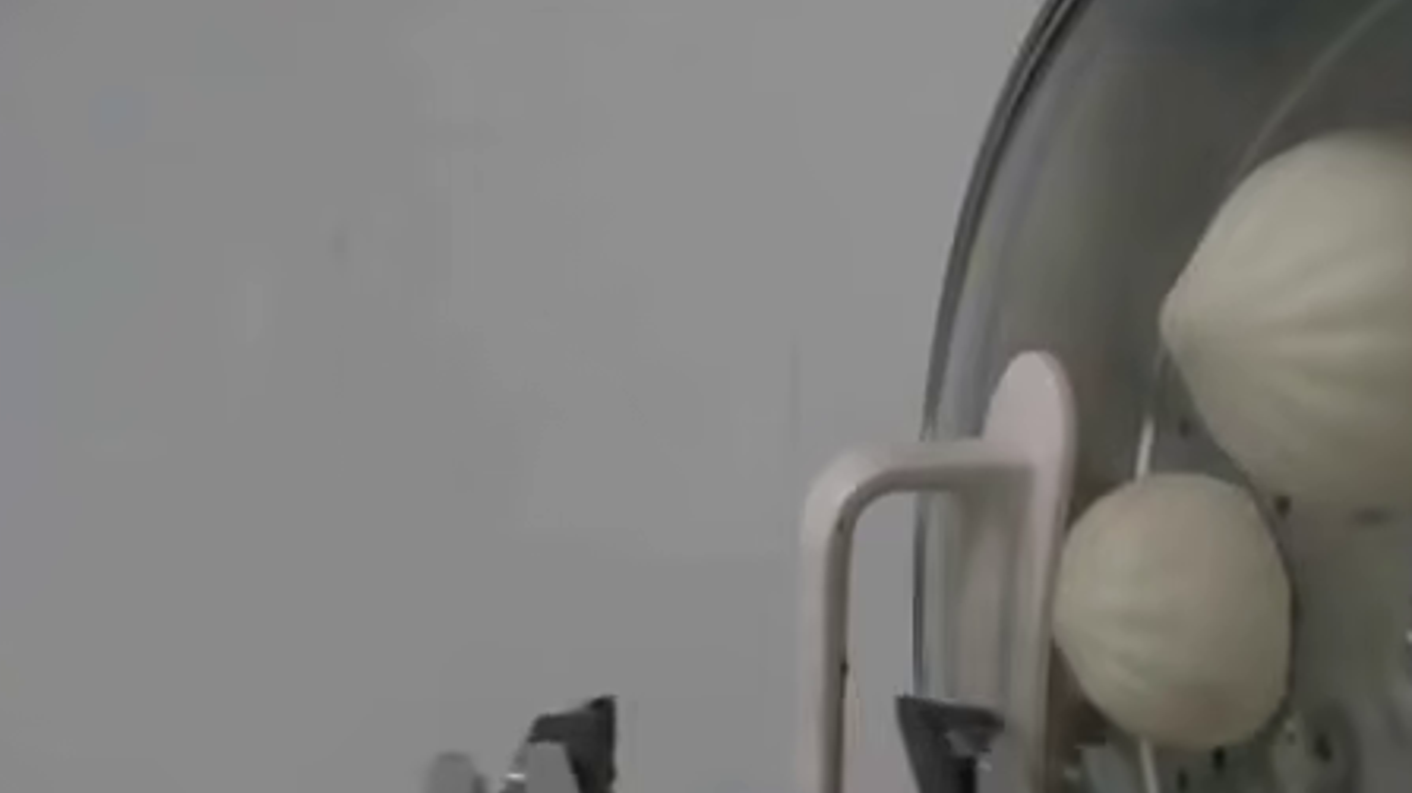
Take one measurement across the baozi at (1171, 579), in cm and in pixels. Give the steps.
Actual size ≈ 7.2 cm
Edges: (1171, 475), (1171, 747)
Size in pixels = 747 - 475 = 272 px
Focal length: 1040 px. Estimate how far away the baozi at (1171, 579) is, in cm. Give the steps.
Depth = focal length × actual size / size in pixels = 1040 × 7.2 / 272 = 27.5 cm
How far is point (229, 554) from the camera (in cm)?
51.7
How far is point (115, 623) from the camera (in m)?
0.526
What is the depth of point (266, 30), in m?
0.474
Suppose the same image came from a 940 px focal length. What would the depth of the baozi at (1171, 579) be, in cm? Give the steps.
Depth = focal length × actual size / size in pixels = 940 × 7.2 / 272 = 24.9 cm
